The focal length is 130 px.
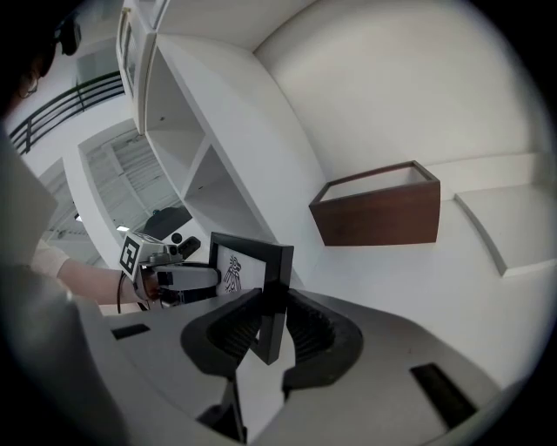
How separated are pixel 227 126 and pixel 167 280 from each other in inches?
8.75

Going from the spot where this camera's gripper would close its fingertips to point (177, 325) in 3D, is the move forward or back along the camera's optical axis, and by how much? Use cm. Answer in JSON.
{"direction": "back", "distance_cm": 6.4}

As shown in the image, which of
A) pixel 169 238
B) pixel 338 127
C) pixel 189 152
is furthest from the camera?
pixel 169 238

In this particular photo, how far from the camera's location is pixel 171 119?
26.0 cm

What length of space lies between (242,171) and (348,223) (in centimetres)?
17.8

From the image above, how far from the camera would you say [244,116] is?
0.492ft

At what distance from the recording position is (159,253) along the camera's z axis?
18.2 cm

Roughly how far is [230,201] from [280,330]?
0.38 meters

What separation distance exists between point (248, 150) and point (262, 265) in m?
0.14

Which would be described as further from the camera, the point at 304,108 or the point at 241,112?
the point at 304,108

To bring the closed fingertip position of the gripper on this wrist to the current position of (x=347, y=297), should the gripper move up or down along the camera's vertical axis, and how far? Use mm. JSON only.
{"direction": "down", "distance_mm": 45}

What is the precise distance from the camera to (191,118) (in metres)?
0.31

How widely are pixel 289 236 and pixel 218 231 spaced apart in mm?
267

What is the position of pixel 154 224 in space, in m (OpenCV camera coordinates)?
(-0.580, -0.002, 0.497)

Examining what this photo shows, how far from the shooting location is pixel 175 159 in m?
0.29

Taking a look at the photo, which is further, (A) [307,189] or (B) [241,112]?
(A) [307,189]

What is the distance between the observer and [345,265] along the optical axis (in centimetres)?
19.7

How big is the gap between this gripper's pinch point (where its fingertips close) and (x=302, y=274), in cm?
11.3

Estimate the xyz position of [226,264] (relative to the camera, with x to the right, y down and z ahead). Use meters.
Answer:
(-0.057, 0.046, 0.143)

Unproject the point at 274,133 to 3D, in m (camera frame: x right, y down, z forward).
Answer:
(-0.002, -0.148, 0.189)

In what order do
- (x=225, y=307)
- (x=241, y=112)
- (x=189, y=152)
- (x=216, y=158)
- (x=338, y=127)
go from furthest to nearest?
(x=189, y=152), (x=338, y=127), (x=216, y=158), (x=241, y=112), (x=225, y=307)

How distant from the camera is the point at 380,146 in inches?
7.97

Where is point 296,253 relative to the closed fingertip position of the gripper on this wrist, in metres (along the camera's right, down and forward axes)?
(0.038, -0.008, 0.090)

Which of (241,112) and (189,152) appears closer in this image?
(241,112)

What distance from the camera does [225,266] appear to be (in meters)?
0.14

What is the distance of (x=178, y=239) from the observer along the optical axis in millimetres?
564

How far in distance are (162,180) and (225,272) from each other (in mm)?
4458
